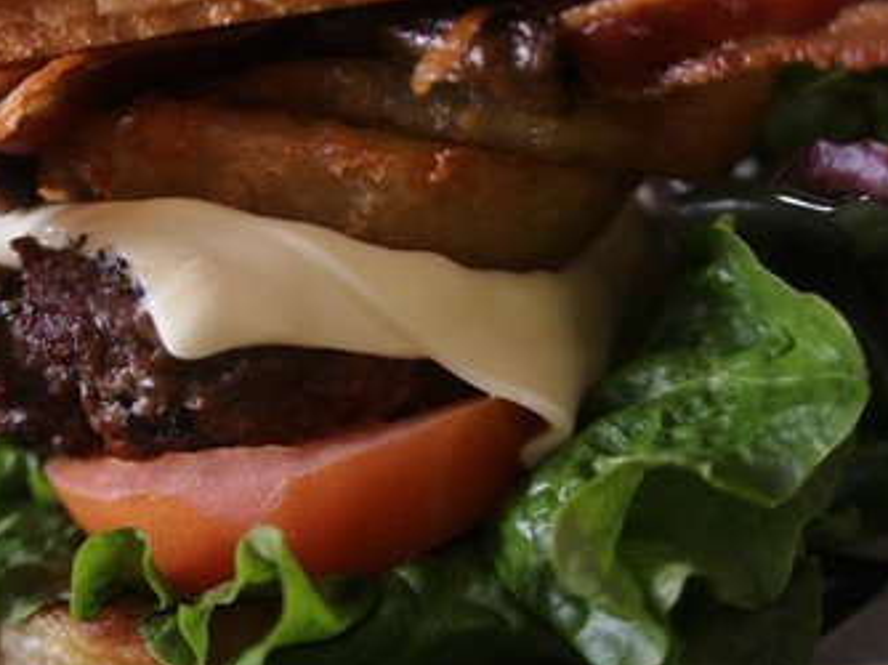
- How far away does the tomato slice at (307, 493) sit from the point where this was shot?
(a) 280 mm
(b) 504 mm
- (a)
- What's the range from the camera to the beef patty at (120, 371)?
(a) 287 mm
(b) 204 mm
(c) 406 mm
- (a)
- How far away does the melted cheese slice at (352, 296) sit from the point where this was shot?
(a) 284 mm
(b) 183 mm
(c) 441 mm
(d) 686 mm
- (a)
